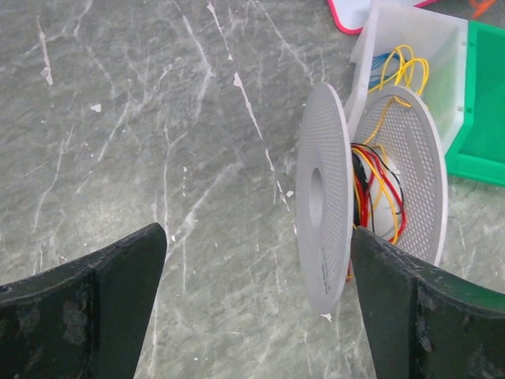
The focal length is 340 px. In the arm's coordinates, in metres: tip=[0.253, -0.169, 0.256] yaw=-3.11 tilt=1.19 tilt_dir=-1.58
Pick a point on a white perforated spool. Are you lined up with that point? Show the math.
White perforated spool: pixel (324, 169)
Where the gripper would land if lowered straight down: (241, 272)
Error right in the picture ≈ 0.059 m
Error up in the picture ≈ 0.070 m
Picture right, in the arm's axes = (cos(yaw), sin(yaw)) = (cos(-3.11), sin(-3.11)) = (-1.000, -0.032)
Picture up, in the arm's axes = (-sin(yaw), cos(yaw)) = (0.032, -1.000)
Move = error right × picture right + error up × picture up = 0.059 × (-1.000, -0.032) + 0.070 × (0.032, -1.000) = (-0.057, -0.072) m
Target = tip + move = (0.253, -0.169) + (-0.057, -0.072) = (0.196, -0.241) m
Length of the move = √((-0.057)² + (-0.072)²) = 0.092 m
Lined up (within 0.02 m)? 0.092 ≥ 0.02, so no
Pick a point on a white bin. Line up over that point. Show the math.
White bin: pixel (433, 31)
Where the gripper would land if lowered straight down: (241, 272)
Error right in the picture ≈ 0.225 m
Error up in the picture ≈ 0.290 m
Picture right, in the arm's axes = (cos(yaw), sin(yaw)) = (cos(-3.11), sin(-3.11)) = (-1.000, -0.032)
Picture up, in the arm's axes = (-sin(yaw), cos(yaw)) = (0.032, -1.000)
Move = error right × picture right + error up × picture up = 0.225 × (-1.000, -0.032) + 0.290 × (0.032, -1.000) = (-0.216, -0.297) m
Target = tip + move = (0.253, -0.169) + (-0.216, -0.297) = (0.037, -0.466) m
Length of the move = √((-0.216)² + (-0.297)²) = 0.367 m
Already lined up (within 0.02 m)? 0.367 ≥ 0.02, so no
